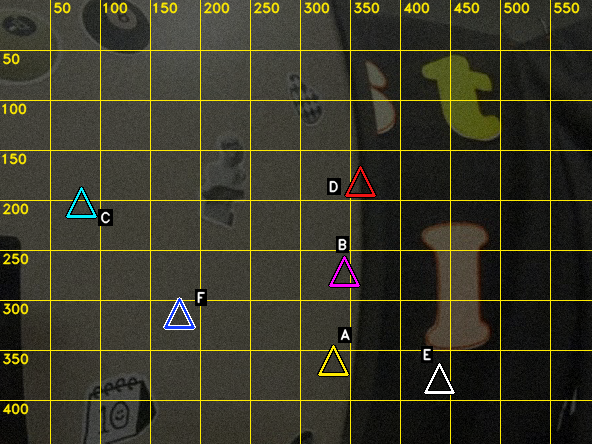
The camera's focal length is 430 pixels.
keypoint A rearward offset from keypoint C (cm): 16.0
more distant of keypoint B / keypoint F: keypoint B
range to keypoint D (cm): 35.8
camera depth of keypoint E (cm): 79.2
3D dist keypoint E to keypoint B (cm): 61.6
